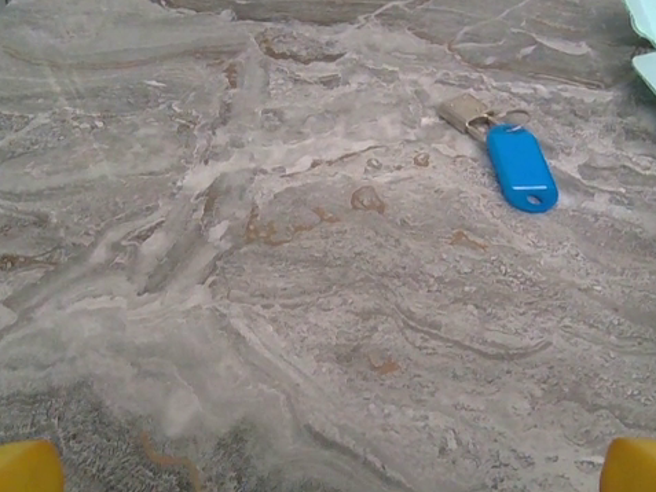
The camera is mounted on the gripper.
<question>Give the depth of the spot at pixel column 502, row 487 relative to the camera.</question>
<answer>14.9 centimetres</answer>
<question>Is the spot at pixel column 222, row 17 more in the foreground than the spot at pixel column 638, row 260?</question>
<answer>no</answer>
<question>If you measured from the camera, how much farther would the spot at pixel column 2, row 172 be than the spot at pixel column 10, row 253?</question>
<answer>3.2 centimetres</answer>
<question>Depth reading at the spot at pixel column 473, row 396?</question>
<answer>16.7 centimetres</answer>
